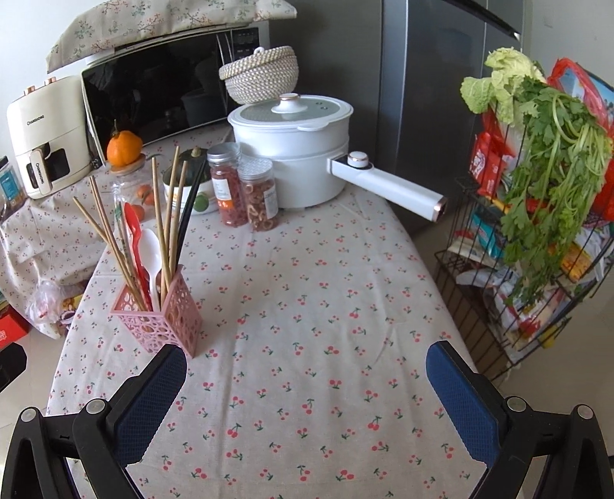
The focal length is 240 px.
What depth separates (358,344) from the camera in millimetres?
343

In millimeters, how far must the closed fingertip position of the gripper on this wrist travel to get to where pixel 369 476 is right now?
209

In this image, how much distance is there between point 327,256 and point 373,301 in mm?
113

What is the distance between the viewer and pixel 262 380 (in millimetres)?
311

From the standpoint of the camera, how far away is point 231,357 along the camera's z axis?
333 millimetres

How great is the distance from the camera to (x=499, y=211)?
391 millimetres

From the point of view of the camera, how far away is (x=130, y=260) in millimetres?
293

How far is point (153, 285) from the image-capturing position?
0.30m

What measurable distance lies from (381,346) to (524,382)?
58.1 centimetres

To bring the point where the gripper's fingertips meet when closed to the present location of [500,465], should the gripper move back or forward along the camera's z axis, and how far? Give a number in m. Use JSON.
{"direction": "back", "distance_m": 0.086}

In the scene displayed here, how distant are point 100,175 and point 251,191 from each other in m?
0.48

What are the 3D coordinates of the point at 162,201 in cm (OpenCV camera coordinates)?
(-34.1, -13.3, 59.6)

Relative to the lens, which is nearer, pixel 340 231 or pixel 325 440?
pixel 325 440

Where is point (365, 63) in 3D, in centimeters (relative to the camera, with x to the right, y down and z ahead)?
(13.9, -47.6, 57.1)

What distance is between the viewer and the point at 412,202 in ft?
1.33

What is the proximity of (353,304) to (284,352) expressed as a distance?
11.8 cm

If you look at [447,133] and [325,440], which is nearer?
[325,440]

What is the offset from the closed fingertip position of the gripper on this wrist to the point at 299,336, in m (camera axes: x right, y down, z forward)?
(-0.013, 0.063, 0.228)

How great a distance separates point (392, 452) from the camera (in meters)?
0.23

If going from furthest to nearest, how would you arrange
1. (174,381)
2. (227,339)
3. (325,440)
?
(227,339) → (325,440) → (174,381)

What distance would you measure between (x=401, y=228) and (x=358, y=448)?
388 millimetres

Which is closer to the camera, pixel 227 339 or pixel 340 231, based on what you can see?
pixel 227 339

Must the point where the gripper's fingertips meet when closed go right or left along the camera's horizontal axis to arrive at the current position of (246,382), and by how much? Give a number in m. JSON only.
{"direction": "left", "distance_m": 0.074}

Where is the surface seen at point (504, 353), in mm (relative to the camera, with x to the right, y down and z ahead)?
(358, 174, 411)

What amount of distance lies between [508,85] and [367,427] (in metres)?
0.45

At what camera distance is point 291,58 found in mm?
487

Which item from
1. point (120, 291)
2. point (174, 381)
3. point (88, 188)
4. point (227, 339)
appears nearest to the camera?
point (174, 381)
